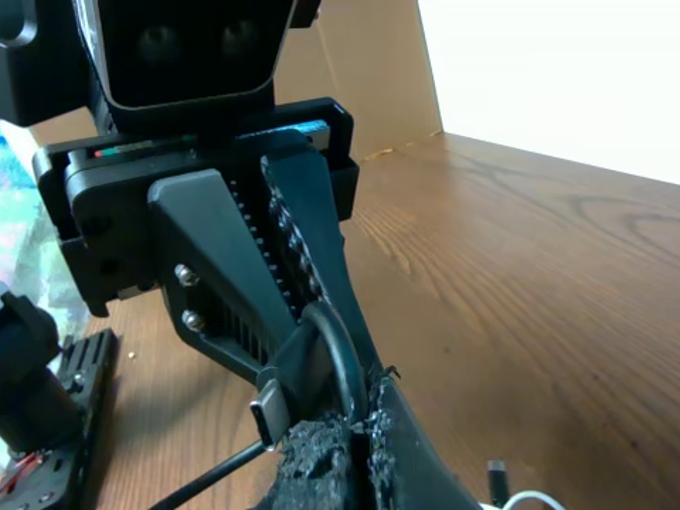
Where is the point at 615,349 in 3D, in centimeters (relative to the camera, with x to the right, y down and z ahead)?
(22.5, 7.7, 37.1)

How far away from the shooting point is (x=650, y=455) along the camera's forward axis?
0.29m

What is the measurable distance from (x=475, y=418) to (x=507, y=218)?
0.34 m

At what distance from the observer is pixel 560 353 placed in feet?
1.27

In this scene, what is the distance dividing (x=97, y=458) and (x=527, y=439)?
0.39 metres

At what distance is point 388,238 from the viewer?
2.200ft

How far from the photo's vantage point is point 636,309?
1.321ft

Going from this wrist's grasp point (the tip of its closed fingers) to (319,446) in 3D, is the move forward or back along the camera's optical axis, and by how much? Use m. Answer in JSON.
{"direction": "back", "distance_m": 0.024}

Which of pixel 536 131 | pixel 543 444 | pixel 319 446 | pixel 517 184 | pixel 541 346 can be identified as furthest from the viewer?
pixel 536 131

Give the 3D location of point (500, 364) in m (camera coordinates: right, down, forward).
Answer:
(0.139, 0.095, 0.394)

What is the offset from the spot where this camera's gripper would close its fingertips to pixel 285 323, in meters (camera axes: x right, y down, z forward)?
(-0.015, -0.017, 0.020)

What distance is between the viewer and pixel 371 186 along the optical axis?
894mm

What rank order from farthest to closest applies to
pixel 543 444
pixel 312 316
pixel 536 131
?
pixel 536 131, pixel 543 444, pixel 312 316

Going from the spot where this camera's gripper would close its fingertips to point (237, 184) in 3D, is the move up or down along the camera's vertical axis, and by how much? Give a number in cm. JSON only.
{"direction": "up", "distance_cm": 5.5}

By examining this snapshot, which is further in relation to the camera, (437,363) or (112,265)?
(437,363)

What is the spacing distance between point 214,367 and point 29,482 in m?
0.19

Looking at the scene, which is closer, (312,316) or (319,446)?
(319,446)

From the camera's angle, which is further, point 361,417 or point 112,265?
point 112,265

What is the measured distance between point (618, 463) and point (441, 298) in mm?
242

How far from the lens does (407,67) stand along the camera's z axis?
1.00 m

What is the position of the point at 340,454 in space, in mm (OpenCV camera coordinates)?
(0, 30, 69)

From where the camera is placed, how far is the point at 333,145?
0.17 meters

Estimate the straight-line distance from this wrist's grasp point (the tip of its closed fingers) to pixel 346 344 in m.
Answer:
0.02

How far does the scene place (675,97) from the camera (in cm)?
52.8

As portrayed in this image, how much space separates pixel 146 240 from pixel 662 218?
0.56 meters

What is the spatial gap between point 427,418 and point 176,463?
0.23 metres

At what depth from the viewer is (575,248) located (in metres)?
0.51
